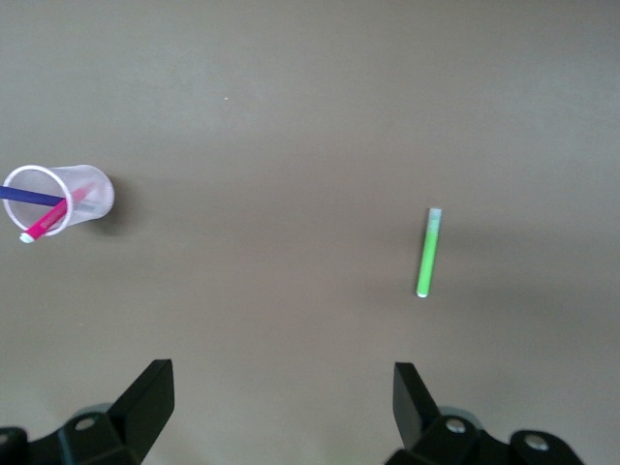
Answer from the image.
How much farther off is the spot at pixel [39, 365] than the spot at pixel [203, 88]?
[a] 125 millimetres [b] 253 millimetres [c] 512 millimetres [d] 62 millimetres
[a]
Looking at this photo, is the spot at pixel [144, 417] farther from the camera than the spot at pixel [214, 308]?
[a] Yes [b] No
[b]
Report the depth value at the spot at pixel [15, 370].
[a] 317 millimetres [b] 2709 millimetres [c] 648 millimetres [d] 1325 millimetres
[c]
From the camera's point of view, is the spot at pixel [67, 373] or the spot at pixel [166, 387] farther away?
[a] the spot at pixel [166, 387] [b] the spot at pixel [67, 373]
[b]
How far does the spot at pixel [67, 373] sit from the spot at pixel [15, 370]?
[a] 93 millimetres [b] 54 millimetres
[a]
